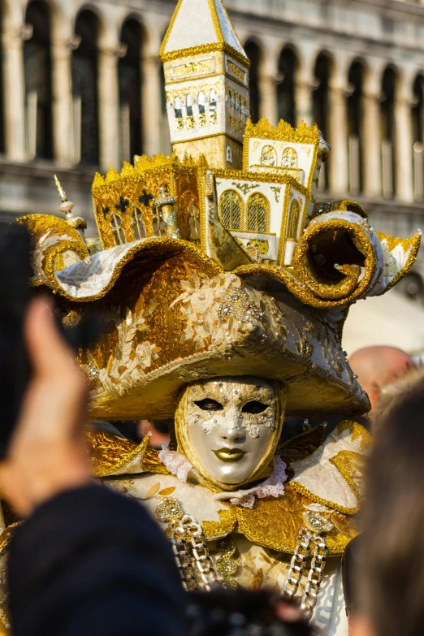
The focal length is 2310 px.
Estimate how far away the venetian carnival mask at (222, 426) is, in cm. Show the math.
Edge pixels: (229, 378), (229, 488)
Actual size: about 17.2 cm
Size in the image = 488 - 378 = 110 px
Depth = focal length * actual size / size in the image = 2310 * 17.2 / 110 = 361.2 cm
